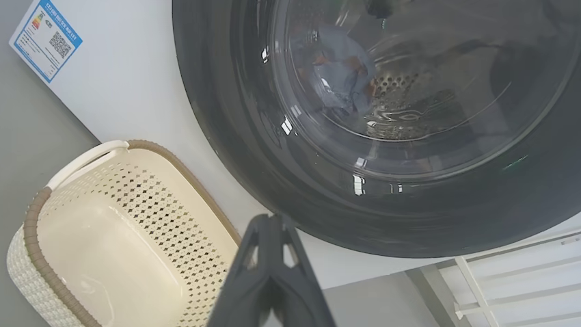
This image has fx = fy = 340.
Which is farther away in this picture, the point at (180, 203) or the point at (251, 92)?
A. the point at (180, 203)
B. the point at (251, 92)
A. the point at (180, 203)
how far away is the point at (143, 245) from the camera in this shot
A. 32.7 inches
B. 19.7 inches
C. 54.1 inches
B. 19.7 inches
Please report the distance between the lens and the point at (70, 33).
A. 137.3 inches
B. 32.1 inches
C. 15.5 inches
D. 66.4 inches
C. 15.5 inches
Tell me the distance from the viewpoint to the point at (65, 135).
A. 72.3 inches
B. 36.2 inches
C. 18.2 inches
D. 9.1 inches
C. 18.2 inches
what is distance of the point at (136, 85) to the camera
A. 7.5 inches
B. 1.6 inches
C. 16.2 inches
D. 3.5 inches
C. 16.2 inches
